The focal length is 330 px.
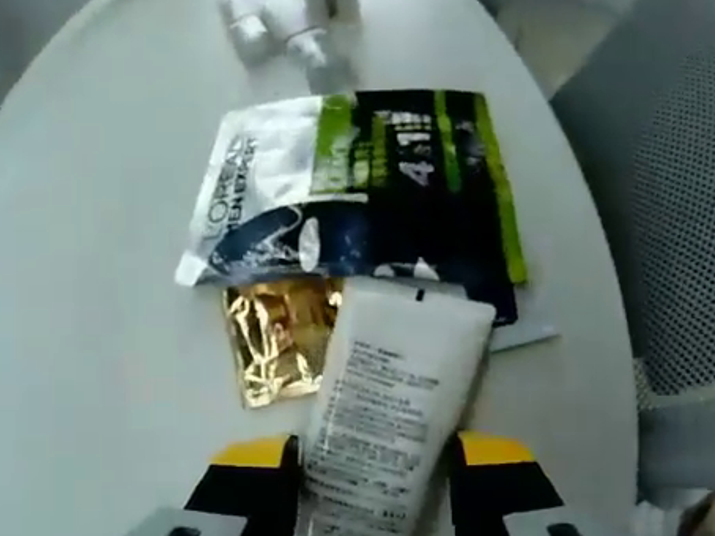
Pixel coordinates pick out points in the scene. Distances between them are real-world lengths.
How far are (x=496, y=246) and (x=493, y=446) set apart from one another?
83mm

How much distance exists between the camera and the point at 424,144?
15.7cm

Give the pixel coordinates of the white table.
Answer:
(62,298)

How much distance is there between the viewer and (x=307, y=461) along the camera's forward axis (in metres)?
0.103

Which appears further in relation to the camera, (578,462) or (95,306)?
(95,306)

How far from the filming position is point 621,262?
0.454 feet

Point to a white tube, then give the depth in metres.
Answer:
(385,379), 0.112 metres

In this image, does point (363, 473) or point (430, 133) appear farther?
point (430, 133)

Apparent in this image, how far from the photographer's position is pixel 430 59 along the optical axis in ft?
0.621

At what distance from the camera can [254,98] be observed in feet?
0.624

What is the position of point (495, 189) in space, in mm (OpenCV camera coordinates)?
(65, -38, 147)

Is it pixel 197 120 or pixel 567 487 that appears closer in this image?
pixel 567 487

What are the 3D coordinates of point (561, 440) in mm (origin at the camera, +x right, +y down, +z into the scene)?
(88, 72, 110)

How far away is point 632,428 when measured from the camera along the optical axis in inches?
4.14

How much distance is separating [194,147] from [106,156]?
97mm

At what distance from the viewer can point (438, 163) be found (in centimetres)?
15.2

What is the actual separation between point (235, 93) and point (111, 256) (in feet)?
0.434

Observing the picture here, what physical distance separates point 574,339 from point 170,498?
0.204 meters

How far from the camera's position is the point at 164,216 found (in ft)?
0.545
